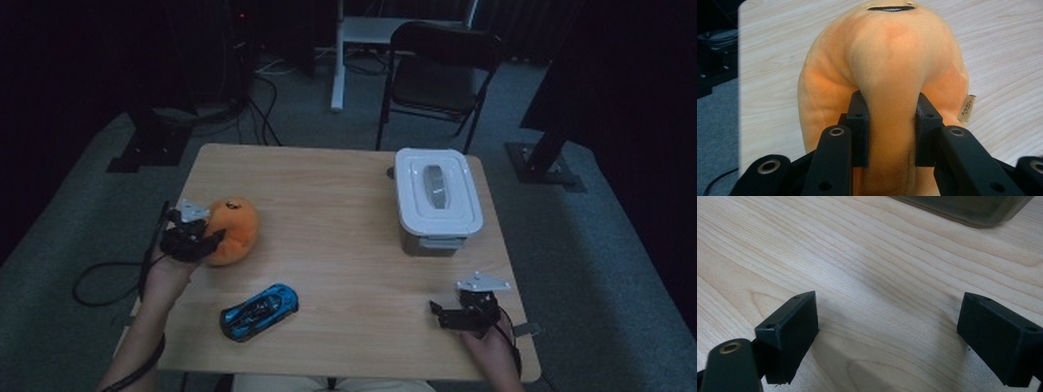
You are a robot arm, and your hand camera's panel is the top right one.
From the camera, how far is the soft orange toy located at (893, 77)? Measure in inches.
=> about 3.2 in
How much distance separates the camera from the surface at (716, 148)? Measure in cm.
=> about 91.9 cm
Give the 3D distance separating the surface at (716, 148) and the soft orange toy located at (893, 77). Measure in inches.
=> about 47.2 in
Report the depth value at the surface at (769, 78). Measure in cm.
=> about 25.2 cm
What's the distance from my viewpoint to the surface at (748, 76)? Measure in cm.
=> about 25.8 cm
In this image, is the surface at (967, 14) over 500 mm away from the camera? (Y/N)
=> N
